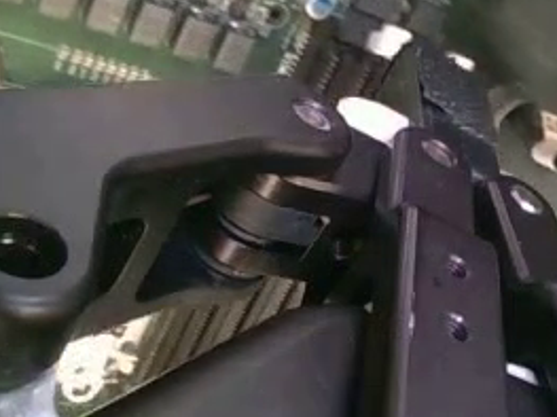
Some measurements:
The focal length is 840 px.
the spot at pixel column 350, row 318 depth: 3.6 inches
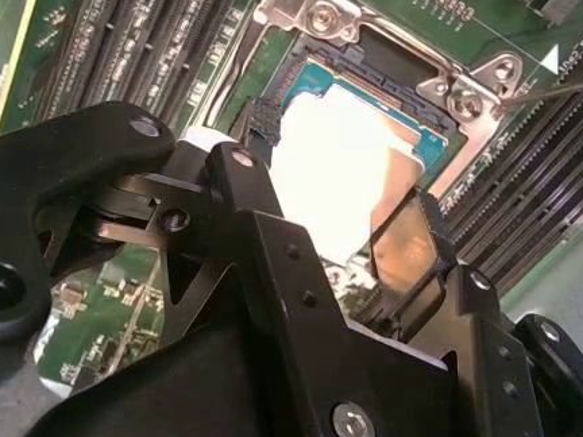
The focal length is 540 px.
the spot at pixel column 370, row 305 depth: 7.5 inches
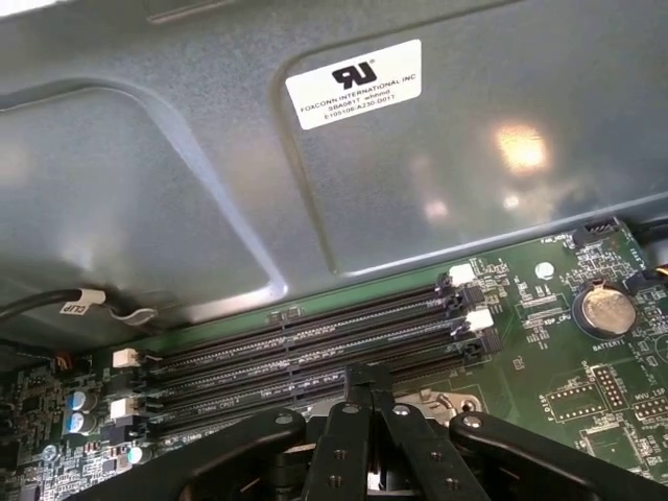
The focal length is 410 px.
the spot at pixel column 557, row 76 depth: 4.1 inches
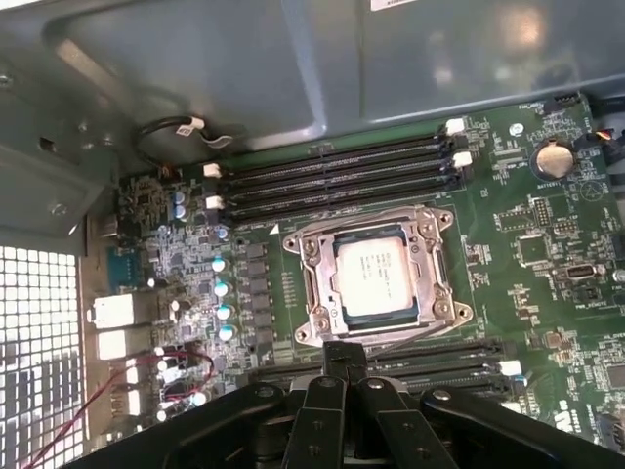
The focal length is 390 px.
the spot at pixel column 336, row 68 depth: 6.9 inches
